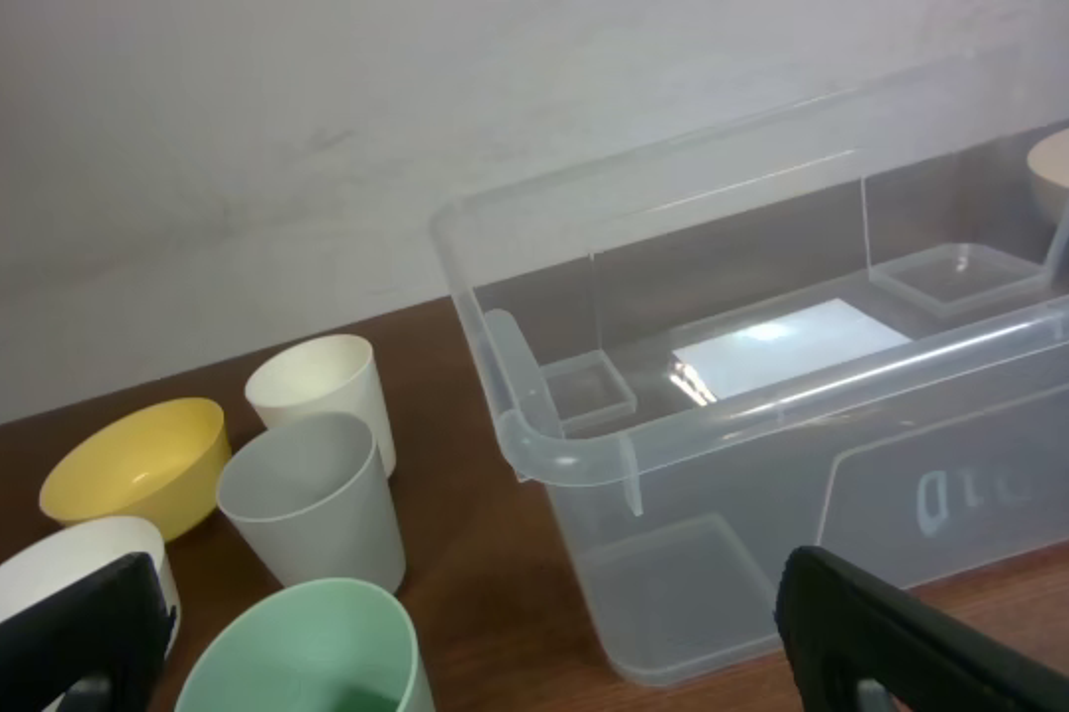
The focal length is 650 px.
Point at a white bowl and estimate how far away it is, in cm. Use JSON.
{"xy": [78, 550], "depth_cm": 35.6}
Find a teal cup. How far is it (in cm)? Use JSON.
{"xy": [315, 653], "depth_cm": 23.3}
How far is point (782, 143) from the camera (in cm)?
40.5
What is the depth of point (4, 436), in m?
0.611
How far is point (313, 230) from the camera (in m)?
0.587
